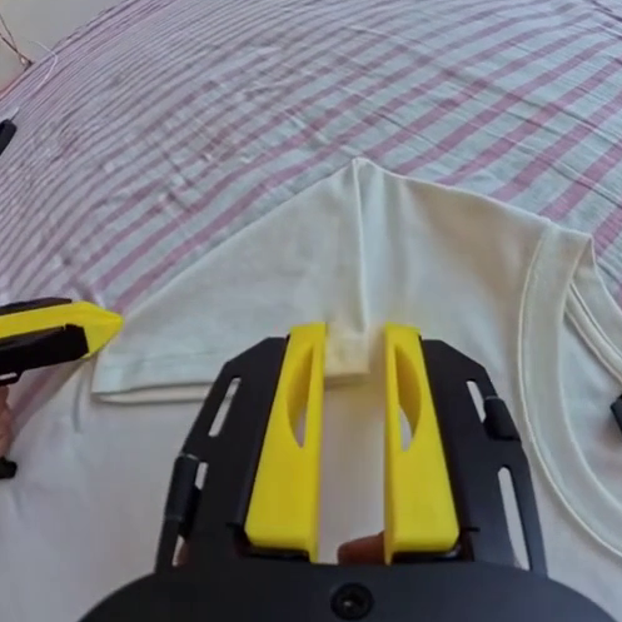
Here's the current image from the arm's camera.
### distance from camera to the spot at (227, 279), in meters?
0.284 meters

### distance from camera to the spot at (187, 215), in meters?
0.344 meters

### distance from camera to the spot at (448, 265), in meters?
0.233 meters

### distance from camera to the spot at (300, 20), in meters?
0.500 meters

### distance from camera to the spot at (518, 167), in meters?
0.263 meters

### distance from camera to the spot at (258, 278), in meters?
0.275 meters

